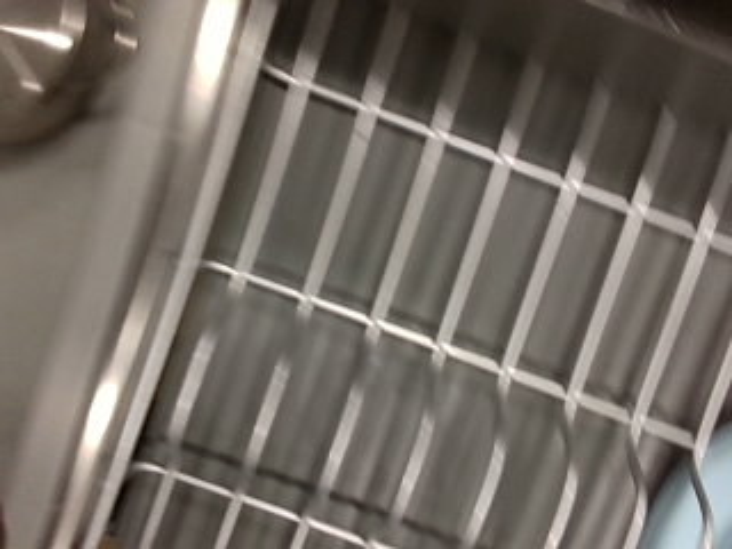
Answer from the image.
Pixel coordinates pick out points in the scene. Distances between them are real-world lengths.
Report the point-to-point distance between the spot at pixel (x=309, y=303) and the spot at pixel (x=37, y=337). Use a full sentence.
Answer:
The distance separating the spot at pixel (x=309, y=303) and the spot at pixel (x=37, y=337) is roughly 13.8 cm.
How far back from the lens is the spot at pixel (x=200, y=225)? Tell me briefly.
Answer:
The spot at pixel (x=200, y=225) sits 27.0 cm from the camera.
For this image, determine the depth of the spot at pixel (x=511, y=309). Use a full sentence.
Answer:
The spot at pixel (x=511, y=309) appears at a camera distance of 32.0 cm.
